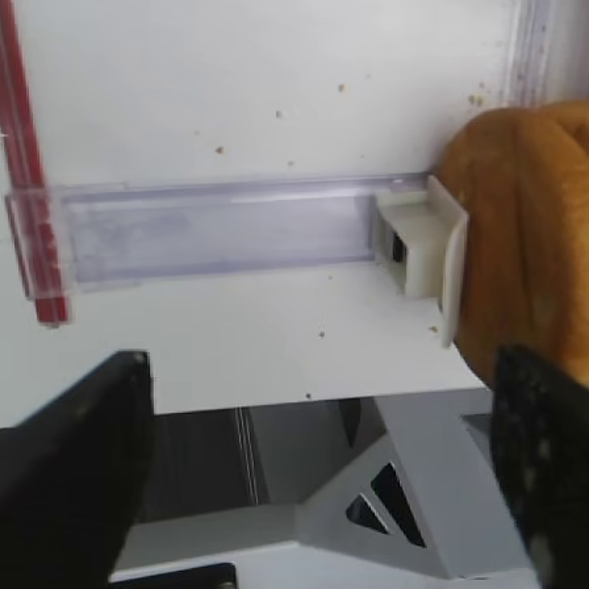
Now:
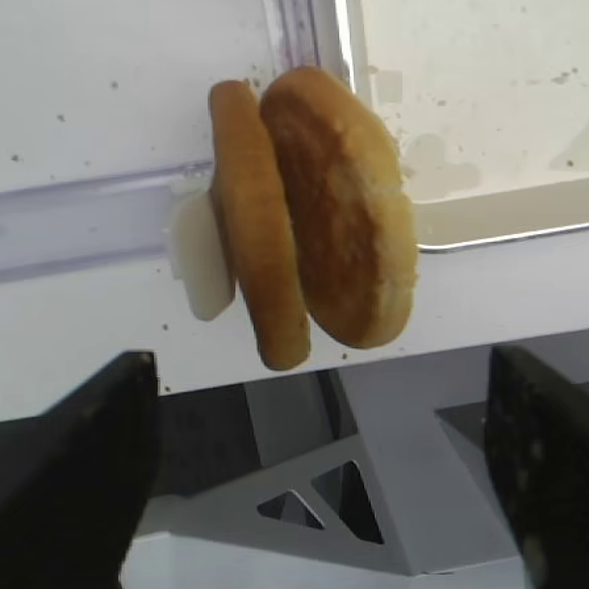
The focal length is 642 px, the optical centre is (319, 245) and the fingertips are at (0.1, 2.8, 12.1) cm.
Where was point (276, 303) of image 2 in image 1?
out of view
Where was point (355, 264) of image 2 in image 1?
out of view
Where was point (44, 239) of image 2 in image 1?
[228, 238]
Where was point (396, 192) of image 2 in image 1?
out of view
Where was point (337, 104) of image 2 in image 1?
out of view
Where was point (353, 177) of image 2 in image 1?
out of view
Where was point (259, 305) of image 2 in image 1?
[574, 353]
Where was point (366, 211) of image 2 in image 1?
out of view
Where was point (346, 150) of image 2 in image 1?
out of view
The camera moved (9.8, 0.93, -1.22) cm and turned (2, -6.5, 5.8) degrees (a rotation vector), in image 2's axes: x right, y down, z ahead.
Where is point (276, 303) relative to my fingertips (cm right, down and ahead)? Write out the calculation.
Match in image 1: out of view, so can't triangulate
Estimated depth: about 16.1 cm
Right of the camera = (x - centre x) * depth / focal length = (276 - 319) * 16.1 / 642 = -1.1 cm
Down from the camera = (y - centre y) * depth / focal length = (303 - 245) * 16.1 / 642 = 1.5 cm
From the fingertips = (right, down, depth) - fingertips = (-1.1, 1.5, 16.1) - (0.1, 2.8, 12.1) = (-1.2, -1.3, 4.0) cm
If I closed now, would that point be between the fingertips? no
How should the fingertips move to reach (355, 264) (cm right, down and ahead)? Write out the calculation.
Match in image 1: out of view, so can't triangulate
Estimated depth: about 17.9 cm
Right of the camera = (x - centre x) * depth / focal length = (355 - 319) * 17.9 / 642 = 1.0 cm
Down from the camera = (y - centre y) * depth / focal length = (264 - 245) * 17.9 / 642 = 0.5 cm
From the fingertips = (right, down, depth) - fingertips = (1.0, 0.5, 17.9) - (0.1, 2.8, 12.1) = (0.9, -2.3, 5.8) cm
If I closed now, would that point be between the fingertips? no
